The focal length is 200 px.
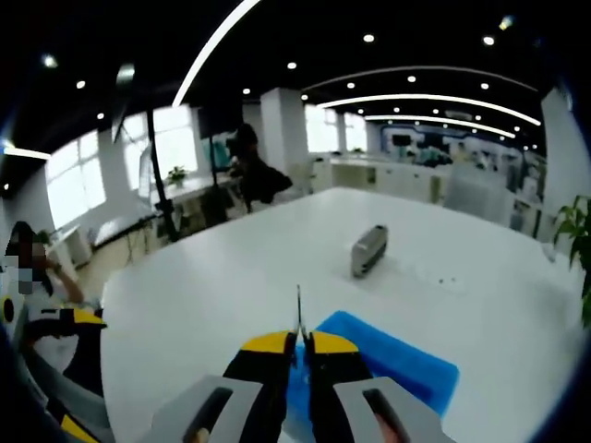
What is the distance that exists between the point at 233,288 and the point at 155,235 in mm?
1747

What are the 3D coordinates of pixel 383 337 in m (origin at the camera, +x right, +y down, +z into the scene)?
(0.095, 0.114, 0.181)

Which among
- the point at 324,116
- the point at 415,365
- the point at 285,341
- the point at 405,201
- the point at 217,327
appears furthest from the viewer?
the point at 324,116

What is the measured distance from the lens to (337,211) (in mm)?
710

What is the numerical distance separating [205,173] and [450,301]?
14.551 ft

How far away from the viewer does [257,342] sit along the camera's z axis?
3.30 inches

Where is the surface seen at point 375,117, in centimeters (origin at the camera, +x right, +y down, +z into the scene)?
(236.1, -357.4, 485.7)

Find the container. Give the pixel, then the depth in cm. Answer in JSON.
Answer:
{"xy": [388, 365], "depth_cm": 18.0}

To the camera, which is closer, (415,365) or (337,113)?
(415,365)

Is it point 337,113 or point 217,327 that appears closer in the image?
point 217,327

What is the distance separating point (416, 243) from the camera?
45.6 cm

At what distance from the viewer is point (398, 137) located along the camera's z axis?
397.3 centimetres

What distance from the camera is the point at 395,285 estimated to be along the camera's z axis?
324 millimetres

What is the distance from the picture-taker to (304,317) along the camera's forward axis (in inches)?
11.28

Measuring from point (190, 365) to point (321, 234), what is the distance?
44.9 centimetres

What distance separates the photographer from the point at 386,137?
5.033 m

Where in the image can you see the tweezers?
[299,315]

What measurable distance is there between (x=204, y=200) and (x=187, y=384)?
8.456 feet

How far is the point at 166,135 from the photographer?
2.937 metres
